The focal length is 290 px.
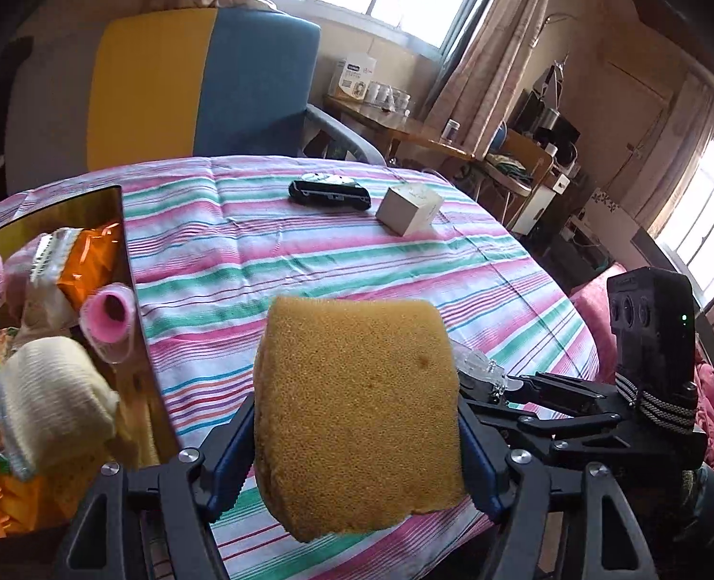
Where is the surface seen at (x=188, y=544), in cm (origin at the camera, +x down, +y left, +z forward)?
(5.2, 3.6, 3.6)

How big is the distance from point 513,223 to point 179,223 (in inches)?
81.78

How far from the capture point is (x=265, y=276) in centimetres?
24.8

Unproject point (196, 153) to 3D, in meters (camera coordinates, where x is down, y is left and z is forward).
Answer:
(-0.436, 0.492, 0.744)

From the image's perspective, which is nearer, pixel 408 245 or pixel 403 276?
pixel 403 276

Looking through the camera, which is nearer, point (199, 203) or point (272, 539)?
point (272, 539)

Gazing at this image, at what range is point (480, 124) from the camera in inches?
50.51

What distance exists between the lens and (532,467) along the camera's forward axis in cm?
6.1

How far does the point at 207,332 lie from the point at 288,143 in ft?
2.918

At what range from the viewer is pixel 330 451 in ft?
0.242

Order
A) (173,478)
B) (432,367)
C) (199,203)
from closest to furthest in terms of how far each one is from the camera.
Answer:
1. (173,478)
2. (432,367)
3. (199,203)

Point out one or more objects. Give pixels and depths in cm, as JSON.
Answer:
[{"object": "sponge", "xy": [355, 414], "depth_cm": 8.1}, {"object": "container", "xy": [136, 318], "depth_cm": 12.0}]

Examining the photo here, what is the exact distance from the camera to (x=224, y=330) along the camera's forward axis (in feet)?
0.641

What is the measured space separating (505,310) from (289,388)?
33.4 cm

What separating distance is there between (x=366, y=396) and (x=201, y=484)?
0.056 meters

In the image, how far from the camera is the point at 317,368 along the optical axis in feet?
0.283

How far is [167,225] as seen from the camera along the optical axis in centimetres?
25.2

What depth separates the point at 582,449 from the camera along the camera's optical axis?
85mm
